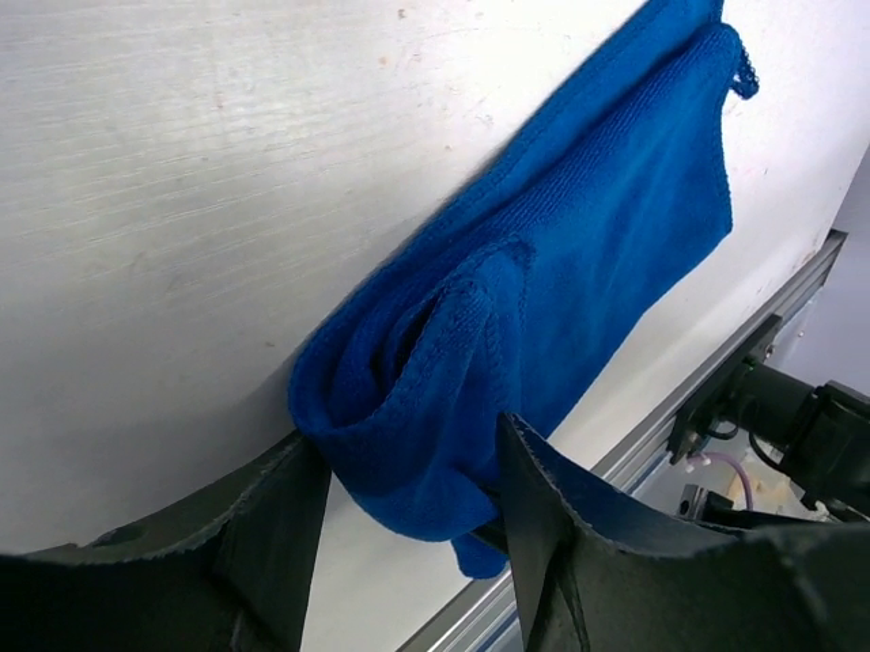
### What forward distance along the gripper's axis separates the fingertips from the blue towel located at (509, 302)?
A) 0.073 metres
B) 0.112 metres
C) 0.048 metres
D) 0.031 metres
D)

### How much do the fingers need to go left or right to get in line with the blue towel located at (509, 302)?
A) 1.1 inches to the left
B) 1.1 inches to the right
B)

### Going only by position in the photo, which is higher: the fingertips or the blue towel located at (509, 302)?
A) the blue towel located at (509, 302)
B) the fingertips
A)

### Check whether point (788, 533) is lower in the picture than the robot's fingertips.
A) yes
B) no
A)

